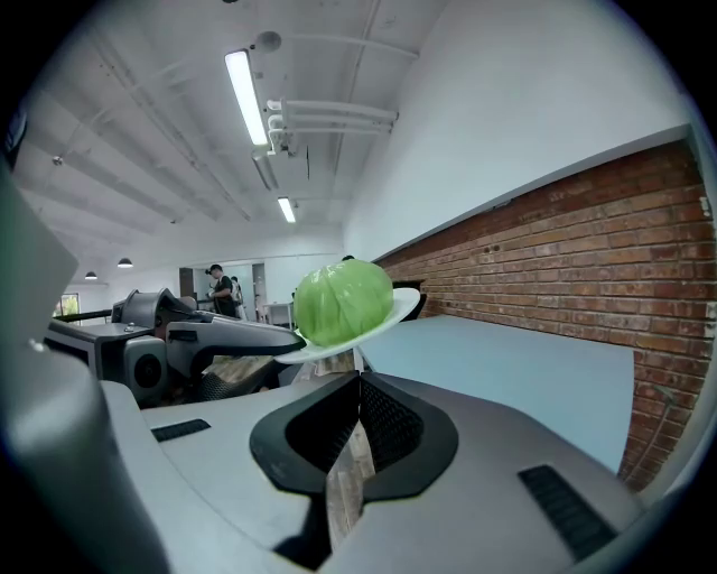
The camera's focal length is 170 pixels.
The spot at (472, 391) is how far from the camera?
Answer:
Its depth is about 0.34 meters.
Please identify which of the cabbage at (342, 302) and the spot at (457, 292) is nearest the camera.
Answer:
The cabbage at (342, 302) is in front.
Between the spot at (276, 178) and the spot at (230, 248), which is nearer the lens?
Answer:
Pretty sure it's the spot at (276, 178).
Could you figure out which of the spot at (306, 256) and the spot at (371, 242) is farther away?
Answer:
Farther: the spot at (306, 256)
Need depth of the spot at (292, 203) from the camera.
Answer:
Estimated at 3.25 meters.
